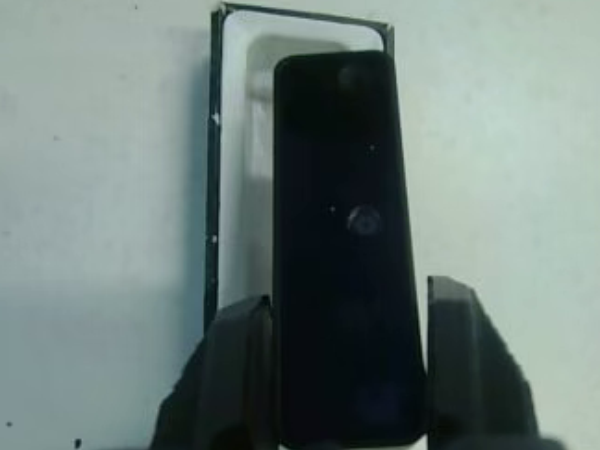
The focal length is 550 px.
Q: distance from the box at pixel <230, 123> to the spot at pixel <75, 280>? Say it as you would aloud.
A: six centimetres
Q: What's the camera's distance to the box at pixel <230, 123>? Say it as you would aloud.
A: fifteen centimetres
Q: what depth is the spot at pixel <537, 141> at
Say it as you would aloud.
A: eighteen centimetres
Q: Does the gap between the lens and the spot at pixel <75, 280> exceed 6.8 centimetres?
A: yes
